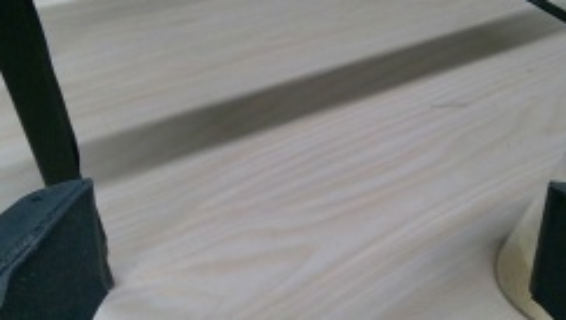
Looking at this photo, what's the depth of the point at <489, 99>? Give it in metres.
About 0.384 metres.
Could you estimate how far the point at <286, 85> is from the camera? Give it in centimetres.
About 37.9 centimetres.
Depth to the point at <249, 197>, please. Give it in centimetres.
About 30.0 centimetres.
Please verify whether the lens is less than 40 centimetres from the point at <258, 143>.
Yep.
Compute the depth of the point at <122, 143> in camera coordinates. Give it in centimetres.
About 32.4 centimetres.
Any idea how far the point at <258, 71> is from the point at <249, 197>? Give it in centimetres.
About 12.7 centimetres.
